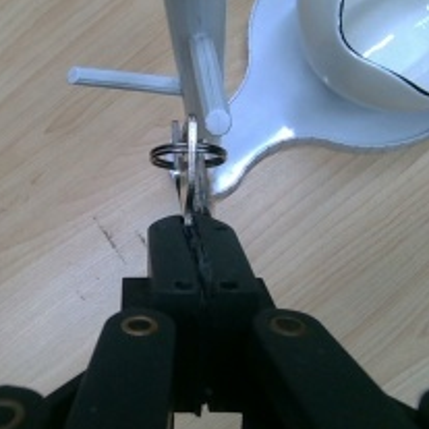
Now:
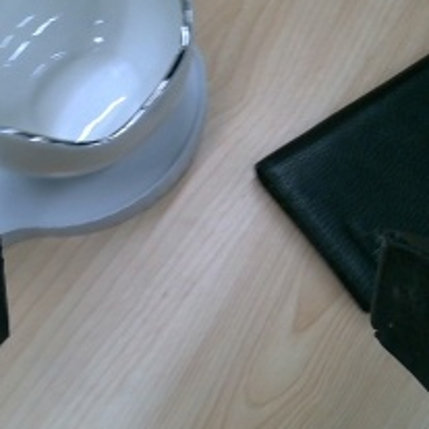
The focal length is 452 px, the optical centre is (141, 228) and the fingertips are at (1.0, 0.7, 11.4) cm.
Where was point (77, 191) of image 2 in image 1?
[362, 118]
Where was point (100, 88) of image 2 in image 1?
[407, 31]
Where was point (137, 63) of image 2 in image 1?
out of view
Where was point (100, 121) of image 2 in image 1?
[406, 69]
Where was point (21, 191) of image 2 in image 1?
[316, 104]
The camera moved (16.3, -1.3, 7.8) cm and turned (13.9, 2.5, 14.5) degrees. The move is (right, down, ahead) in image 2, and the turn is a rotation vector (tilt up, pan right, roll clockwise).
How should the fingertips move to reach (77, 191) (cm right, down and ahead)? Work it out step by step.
Match in image 1: (362, 118)
Lens distortion: small
Corrected for the turn = (362, 118) rotated by (-13.9, -2.5, -14.5) degrees = (311, 184)
Disparity in x = 311 − 77 = 234 px
Pixels from centre = 311 − 141 = 170 px
Depth = (focal length × move right − pixels from centre × move ahead) / disparity = (452 × 16.3 − 170 × 7.8) / 234 = (7367.6 − 1326) / 234 = 6041.6 / 234 = 25.8 cm
Right of the camera = (x − centre x) × depth / focal length = (77 − 141) × 25.8 / 452 = -3.7 cm
Down from the camera = (y − centre y) × depth / focal length = (191 − 228) × 25.8 / 452 = -2.1 cm
Offset = (right, down, depth) − fingertips = (-3.7, -2.1, 25.8) − (1.0, 0.7, 11.4) = (-4.7, -2.8, 14.4) cm
Between the fingers? no
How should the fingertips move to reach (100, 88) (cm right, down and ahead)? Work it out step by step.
Match in image 1: (407, 31)
Lens distortion: small
Corrected for the turn = (407, 31) rotated by (-13.9, -2.5, -14.5) degrees = (322, 103)
Disparity in x = 322 − 100 = 222 px
Pixels from centre = 322 − 141 = 181 px
Depth = (focal length × move right − pixels from centre × move ahead) / disparity = (452 × 16.3 − 181 × 7.8) / 222 = (7367.6 − 1411.8) / 222 = 5955.8 / 222 = 26.8 cm
Right of the camera = (x − centre x) × depth / focal length = (100 − 141) × 26.8 / 452 = -2.4 cm
Down from the camera = (y − centre y) × depth / focal length = (88 − 228) × 26.8 / 452 = -8.3 cm
Offset = (right, down, depth) − fingertips = (-2.4, -8.3, 26.8) − (1.0, 0.7, 11.4) = (-3.4, -9.0, 15.4) cm
Between the fingers? no
